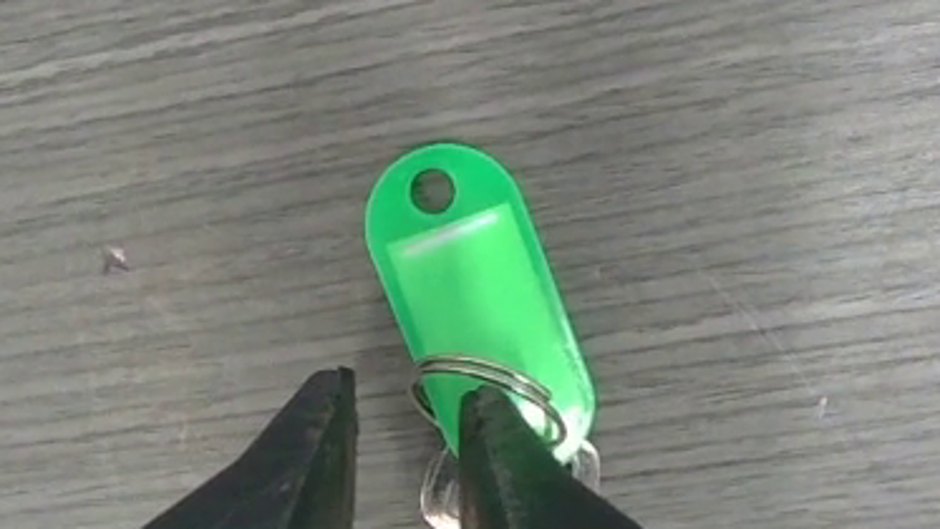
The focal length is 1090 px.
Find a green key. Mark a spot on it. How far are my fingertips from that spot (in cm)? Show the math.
Where the fingertips would meet: at (402, 410), depth ~ 14.9 cm
Green key: at (480, 290), depth ~ 14.5 cm
Forward = object depth - fingertip depth = 14.5 - 14.9 = -0.4 cm
Right of the fingertips ~ 1.0 cm
Down from the fingertips ~ -1.6 cm
Straight-line distance = sqrt(forward**2 + right**2 + down**2) = sqrt((-0.4)**2 + 1.0**2 + (-1.6)**2) = 1.9 cm
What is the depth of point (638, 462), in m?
0.157
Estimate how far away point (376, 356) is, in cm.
15.9
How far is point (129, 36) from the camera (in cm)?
15.3
